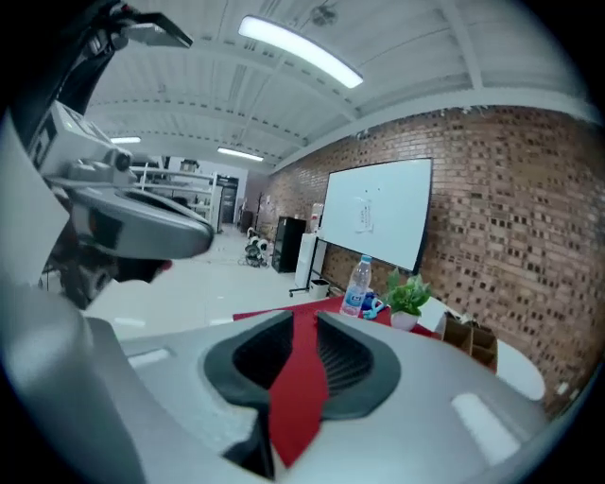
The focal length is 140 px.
Is the point at (264,134) in excess of 6m from the lens? Reply YES or NO.
NO.

which is nearer, the point at (264,129) or the point at (363,216)
Answer in a sentence.
When the point at (264,129) and the point at (363,216) are compared by distance to the camera, the closer is the point at (363,216).

How much distance separates the camera from the point at (282,245)? Tell me briefly.
The depth of the point at (282,245) is 2.76m.

So how far away from us is the point at (385,270) in this picture? Tell me briefly.
The point at (385,270) lies at roughly 1.42m from the camera.

